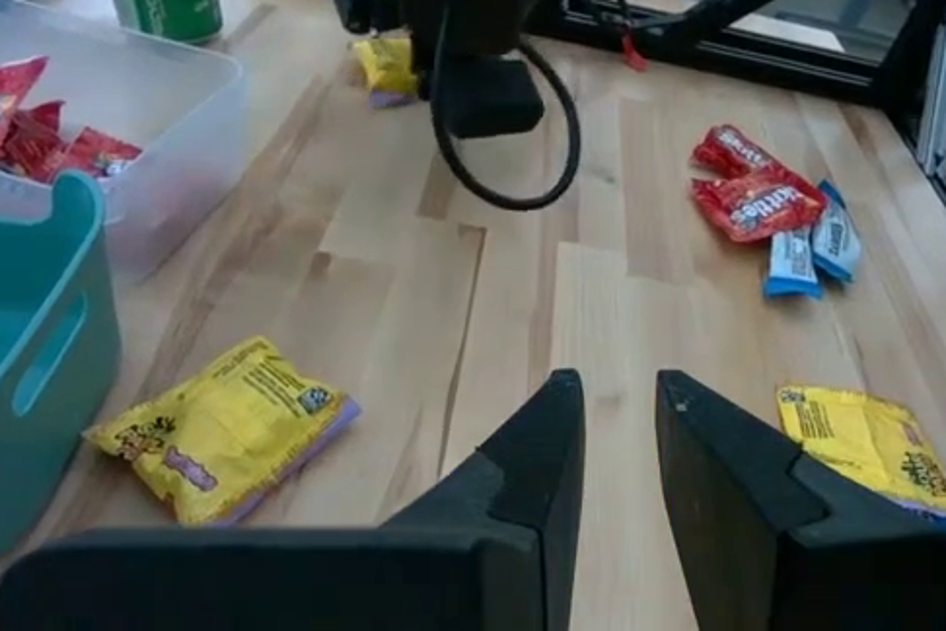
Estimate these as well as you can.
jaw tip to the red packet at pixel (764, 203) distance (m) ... 0.348
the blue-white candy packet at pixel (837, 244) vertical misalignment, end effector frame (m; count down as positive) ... 0.060
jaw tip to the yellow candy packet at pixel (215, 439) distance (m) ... 0.194
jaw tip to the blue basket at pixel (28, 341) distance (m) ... 0.184
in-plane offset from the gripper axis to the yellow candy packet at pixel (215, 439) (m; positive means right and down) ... -0.142, 0.080
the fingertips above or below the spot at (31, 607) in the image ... above
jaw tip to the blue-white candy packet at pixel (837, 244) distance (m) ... 0.354
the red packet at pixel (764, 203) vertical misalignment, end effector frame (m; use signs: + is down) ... 0.037
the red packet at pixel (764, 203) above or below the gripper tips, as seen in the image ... above
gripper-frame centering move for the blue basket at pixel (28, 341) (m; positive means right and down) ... -0.169, 0.023
